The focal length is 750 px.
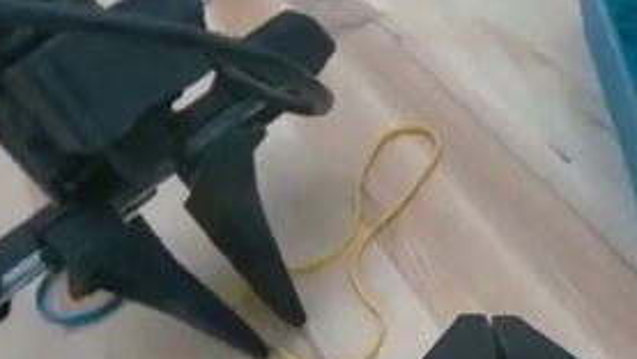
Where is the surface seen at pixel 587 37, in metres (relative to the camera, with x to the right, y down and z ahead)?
(0.139, -0.073, 0.375)

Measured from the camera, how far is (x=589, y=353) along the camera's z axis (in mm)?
263

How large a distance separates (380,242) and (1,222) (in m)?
0.198

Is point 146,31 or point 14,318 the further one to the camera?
point 14,318

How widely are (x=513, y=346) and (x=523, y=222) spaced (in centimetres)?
23.2

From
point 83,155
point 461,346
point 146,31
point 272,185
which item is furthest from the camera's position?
point 272,185

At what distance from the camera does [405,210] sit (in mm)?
334

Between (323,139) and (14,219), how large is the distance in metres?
0.159

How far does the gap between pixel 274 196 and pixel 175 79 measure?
10.2cm

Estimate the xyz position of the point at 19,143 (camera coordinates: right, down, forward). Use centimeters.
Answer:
(-10.7, -1.2, 28.9)

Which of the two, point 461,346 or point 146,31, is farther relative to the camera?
point 146,31

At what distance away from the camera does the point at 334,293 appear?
0.312 m

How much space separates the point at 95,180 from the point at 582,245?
19.3 centimetres

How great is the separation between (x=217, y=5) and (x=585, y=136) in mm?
261

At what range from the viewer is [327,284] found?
1.039 ft

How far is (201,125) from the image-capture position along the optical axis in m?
0.311

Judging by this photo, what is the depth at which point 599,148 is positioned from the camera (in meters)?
0.332

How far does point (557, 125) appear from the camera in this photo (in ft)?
1.141

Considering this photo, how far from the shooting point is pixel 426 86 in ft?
1.284

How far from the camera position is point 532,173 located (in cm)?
33.1

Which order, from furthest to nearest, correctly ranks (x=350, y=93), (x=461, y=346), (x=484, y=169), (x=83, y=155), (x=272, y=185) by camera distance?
1. (x=350, y=93)
2. (x=272, y=185)
3. (x=484, y=169)
4. (x=83, y=155)
5. (x=461, y=346)

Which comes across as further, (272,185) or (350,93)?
(350,93)

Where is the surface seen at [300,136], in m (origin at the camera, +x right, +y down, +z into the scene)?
(-0.008, -0.021, 0.387)
